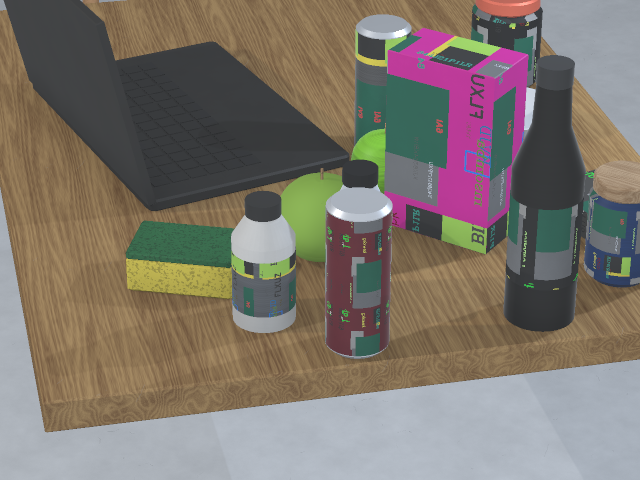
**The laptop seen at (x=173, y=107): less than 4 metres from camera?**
yes

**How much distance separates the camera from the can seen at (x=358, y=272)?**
1.56 metres from the camera.

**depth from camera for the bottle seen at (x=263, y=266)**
Looks like 1.60 metres.

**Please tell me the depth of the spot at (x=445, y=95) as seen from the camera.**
I'd estimate 1.70 metres.

